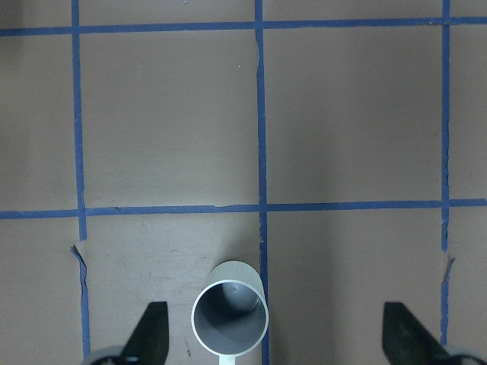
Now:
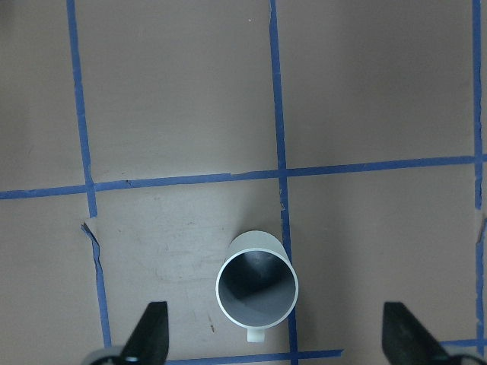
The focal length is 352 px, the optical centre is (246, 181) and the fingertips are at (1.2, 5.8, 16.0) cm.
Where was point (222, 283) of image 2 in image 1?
[198, 310]
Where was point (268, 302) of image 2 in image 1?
[241, 331]
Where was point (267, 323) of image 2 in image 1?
[237, 352]
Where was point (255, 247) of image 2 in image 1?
[231, 278]
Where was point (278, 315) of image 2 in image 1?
[248, 345]
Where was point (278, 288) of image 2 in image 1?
[251, 318]
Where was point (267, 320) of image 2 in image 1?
[238, 349]
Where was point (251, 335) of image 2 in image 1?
[222, 363]
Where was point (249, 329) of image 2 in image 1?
[221, 357]
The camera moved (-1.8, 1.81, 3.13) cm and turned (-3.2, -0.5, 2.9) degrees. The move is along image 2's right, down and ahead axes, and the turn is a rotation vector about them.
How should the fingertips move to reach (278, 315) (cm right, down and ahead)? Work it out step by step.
Same point in image 1: (248, 345)
Lens distortion: small
Without the rotation = (248, 345) rotated by (3.2, 0.5, -2.9) degrees = (259, 321)
Disparity in x = 259 − 278 = -19 px
Pixels from centre = 259 − 246 = 13 px
Depth = (focal length × move right − pixels from centre × move ahead) / disparity = (352 × (-1.8) − 13 × 3.13) / (-19) = (-633.6 − 40.69) / (-19) = -674.29 / (-19) = 35.5 cm
Right of the camera = (x − centre x) × depth / focal length = (278 − 246) × 35.5 / 352 = 3.2 cm
Down from the camera = (y − centre y) × depth / focal length = (315 − 181) × 35.5 / 352 = 13.5 cm
Offset = (right, down, depth) − fingertips = (3.2, 13.5, 35.5) − (1.2, 5.8, 16.0) = (2.0, 7.7, 19.5) cm
Is that point where the fingertips would close? no
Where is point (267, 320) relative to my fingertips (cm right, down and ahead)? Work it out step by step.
Same point in image 1: (238, 349)
Lens distortion: small
Without the rotation = (238, 349) rotated by (3.2, 0.5, -2.9) degrees = (249, 326)
Disparity in x = 249 − 267 = -18 px
Pixels from centre = 249 − 246 = 3 px
Depth = (focal length × move right − pixels from centre × move ahead) / disparity = (352 × (-1.8) − 3 × 3.13) / (-18) = (-633.6 − 9.39) / (-18) = -642.99 / (-18) = 35.7 cm
Right of the camera = (x − centre x) × depth / focal length = (267 − 246) × 35.7 / 352 = 2.1 cm
Down from the camera = (y − centre y) × depth / focal length = (320 − 181) × 35.7 / 352 = 14.1 cm
Offset = (right, down, depth) − fingertips = (2.1, 14.1, 35.7) − (1.2, 5.8, 16.0) = (0.9, 8.3, 19.7) cm
Is that point where the fingertips would close? no
